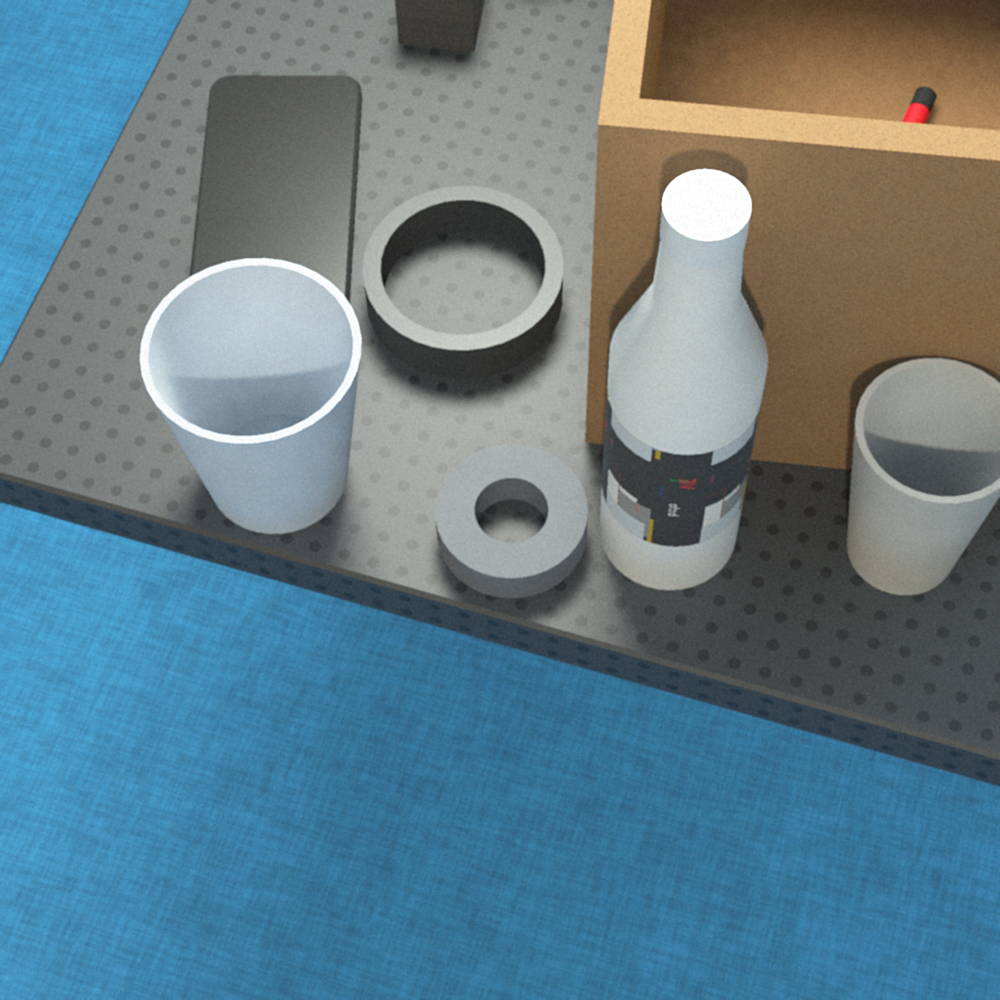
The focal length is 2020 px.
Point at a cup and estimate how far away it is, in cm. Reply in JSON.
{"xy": [256, 382], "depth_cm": 89.5}
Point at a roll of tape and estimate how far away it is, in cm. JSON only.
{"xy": [516, 559], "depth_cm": 85.9}
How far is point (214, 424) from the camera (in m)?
0.895
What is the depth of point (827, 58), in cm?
101.3
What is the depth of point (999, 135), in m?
0.712
